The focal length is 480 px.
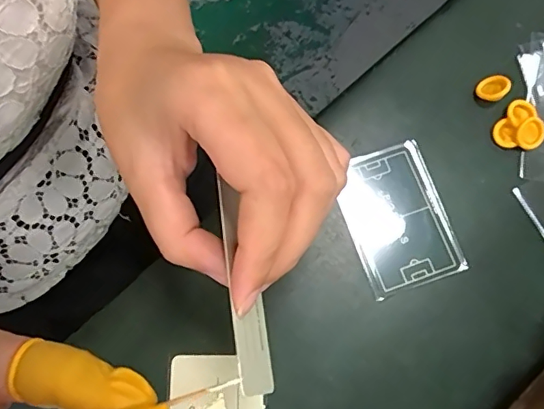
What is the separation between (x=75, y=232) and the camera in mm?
393

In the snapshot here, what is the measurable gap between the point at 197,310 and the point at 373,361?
108mm

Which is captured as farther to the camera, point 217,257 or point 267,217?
point 217,257

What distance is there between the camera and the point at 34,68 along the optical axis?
0.821 ft

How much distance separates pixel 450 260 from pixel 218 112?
0.198m

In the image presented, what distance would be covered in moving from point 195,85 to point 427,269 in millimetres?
197

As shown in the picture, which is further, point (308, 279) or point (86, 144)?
point (86, 144)

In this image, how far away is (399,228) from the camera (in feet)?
0.986

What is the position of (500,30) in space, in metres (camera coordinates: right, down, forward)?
(0.159, -0.120, 0.335)

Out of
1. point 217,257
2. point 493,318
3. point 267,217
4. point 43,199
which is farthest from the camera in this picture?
point 43,199

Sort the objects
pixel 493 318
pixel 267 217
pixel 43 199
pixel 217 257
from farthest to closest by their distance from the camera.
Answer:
pixel 43 199 → pixel 493 318 → pixel 217 257 → pixel 267 217

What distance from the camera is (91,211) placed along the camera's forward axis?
396 mm

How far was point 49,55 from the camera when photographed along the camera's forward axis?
0.255 metres

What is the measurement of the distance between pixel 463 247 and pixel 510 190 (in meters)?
0.051

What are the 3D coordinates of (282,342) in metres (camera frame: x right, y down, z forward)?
(0.006, 0.083, 0.289)

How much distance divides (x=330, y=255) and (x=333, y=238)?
0.011m

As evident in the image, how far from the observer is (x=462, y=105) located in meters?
0.323

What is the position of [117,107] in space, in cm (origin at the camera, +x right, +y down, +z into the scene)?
(-6.2, -3.9, 19.5)

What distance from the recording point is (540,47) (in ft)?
1.077

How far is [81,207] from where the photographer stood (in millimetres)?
388

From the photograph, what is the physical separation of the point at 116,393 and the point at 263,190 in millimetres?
81

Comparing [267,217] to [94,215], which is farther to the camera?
[94,215]

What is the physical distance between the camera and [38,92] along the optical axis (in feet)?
0.875
